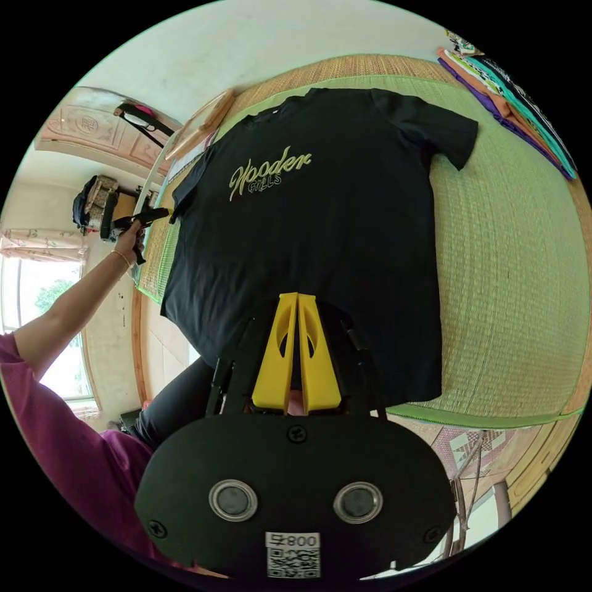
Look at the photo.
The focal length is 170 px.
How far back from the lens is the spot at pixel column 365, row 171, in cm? around 20.1 centimeters
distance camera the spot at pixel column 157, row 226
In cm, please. around 56.9 centimeters
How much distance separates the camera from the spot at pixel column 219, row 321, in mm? around 294 millimeters
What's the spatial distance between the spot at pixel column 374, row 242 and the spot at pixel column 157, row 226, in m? around 0.844 meters
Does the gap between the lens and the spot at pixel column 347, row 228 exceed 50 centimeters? no
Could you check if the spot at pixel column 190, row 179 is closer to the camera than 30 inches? yes
